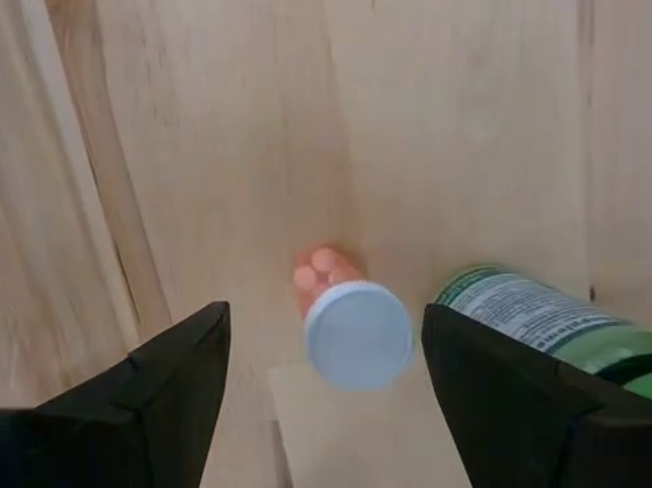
Pushing the green bottle at (545, 326) in a straight line until it touches the white cap at (354, 335): which way does the green bottle at (545, 326) travel in the camera's view, right or left?
A) right B) left
B)
If the picture were reflected across its vertical centre line, is the white cap at (354, 335) then to the left or right of the green bottle at (545, 326)?
A) left B) right
B)
